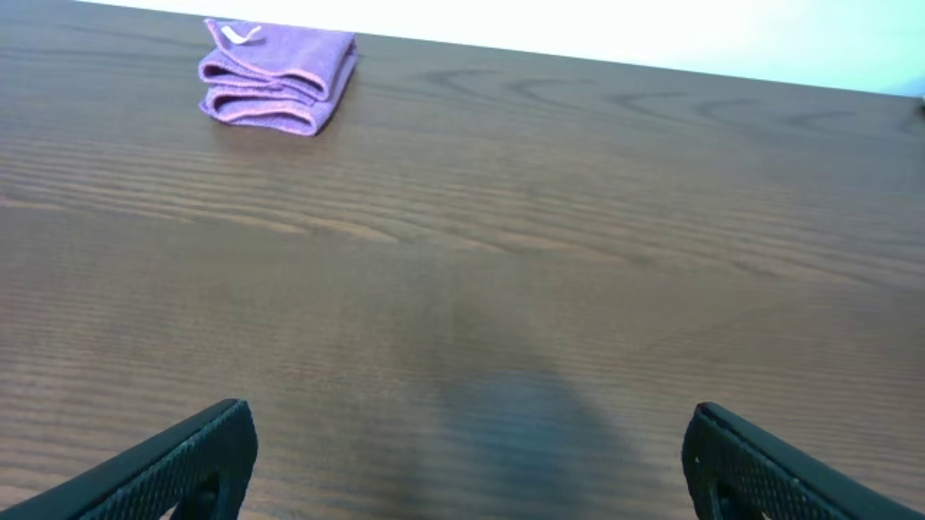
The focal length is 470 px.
**Which way is the purple cloth seen at (278,77) from the fingertips, left or right, and how far?**
left: 0.153 m

**I need the approach-axis distance from the fingertips to the purple cloth seen at (278,77).**
0.334 m

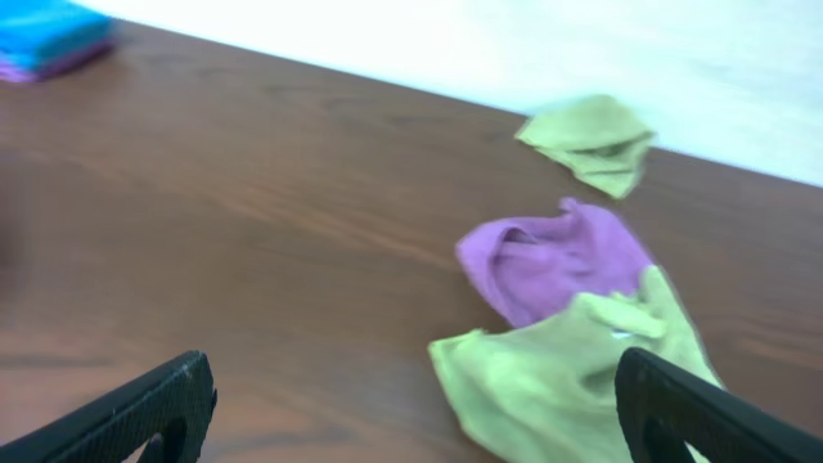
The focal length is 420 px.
**Which way is the purple cloth seen at (535,259) from the fingertips, left or right, and how far?**
right: 0.120 m

**I need the approach-axis distance from the fingertips to the purple cloth seen at (535,259).**
0.279 m

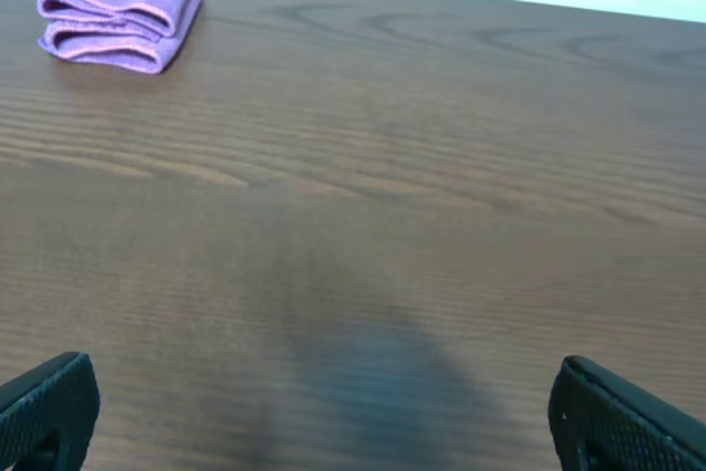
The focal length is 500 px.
**Which way is the purple cloth seen at (121,11) from the fingertips, left or right, and how far?**
left: 0.152 m

**I need the approach-axis distance from the fingertips to the purple cloth seen at (121,11).**
0.333 m

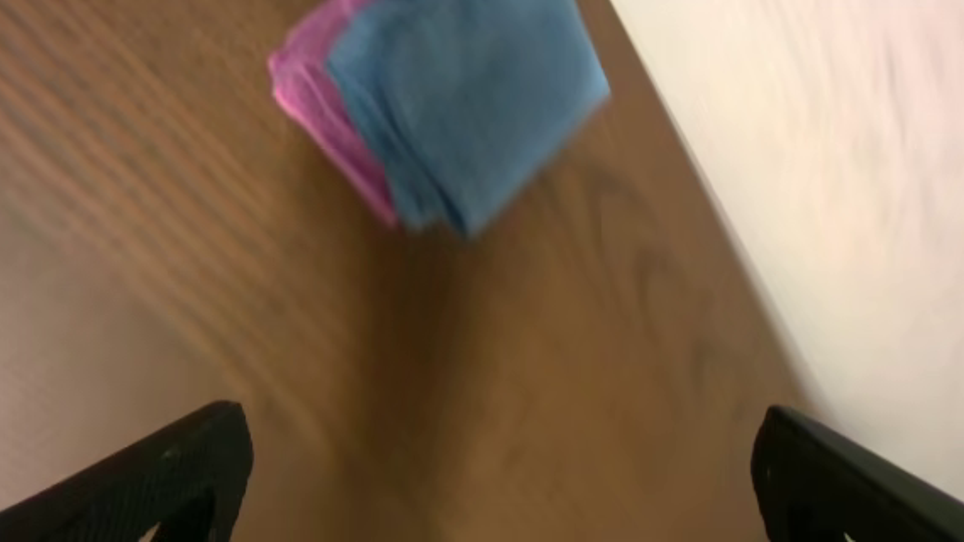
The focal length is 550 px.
**Which way is the cloth seen at (465,68) from the fingertips, left or right, and how far?**
left: 0.016 m

**I need the approach-axis distance from the fingertips to the cloth seen at (465,68).**
0.206 m

